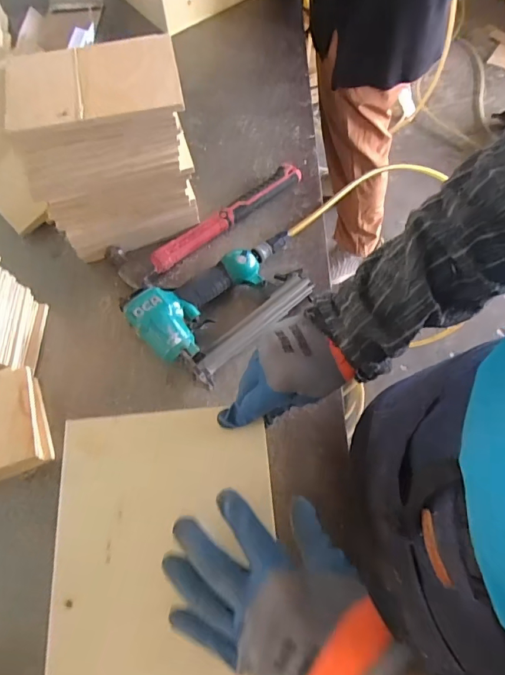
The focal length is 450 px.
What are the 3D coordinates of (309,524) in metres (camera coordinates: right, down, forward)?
(0.048, 0.157, 0.377)

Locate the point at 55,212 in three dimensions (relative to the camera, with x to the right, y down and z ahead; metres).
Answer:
(-0.262, -0.166, 0.591)

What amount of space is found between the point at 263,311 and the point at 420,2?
1.07 meters

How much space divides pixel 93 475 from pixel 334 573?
0.797 ft

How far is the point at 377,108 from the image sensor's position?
3.465ft

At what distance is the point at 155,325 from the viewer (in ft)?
1.90

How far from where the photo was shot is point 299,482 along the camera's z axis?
558mm

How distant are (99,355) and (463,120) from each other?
1.92 meters

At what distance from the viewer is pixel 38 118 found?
1.519ft

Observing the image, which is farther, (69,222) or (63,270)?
(63,270)

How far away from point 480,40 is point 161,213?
2070 mm

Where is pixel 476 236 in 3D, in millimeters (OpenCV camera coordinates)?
(180, -81, 358)

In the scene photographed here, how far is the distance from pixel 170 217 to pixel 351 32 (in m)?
0.99

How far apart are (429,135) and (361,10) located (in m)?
0.75

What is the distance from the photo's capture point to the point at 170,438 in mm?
452

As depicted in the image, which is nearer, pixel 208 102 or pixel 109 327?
pixel 109 327

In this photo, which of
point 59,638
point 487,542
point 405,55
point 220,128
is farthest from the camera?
point 405,55

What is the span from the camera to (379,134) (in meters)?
1.12

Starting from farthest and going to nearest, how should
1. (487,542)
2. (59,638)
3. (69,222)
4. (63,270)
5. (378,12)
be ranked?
1. (378,12)
2. (63,270)
3. (69,222)
4. (59,638)
5. (487,542)

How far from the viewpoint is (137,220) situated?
629 millimetres

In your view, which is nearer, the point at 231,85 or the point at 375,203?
the point at 231,85

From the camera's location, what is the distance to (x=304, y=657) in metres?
0.30

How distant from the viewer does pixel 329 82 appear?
99.2 centimetres
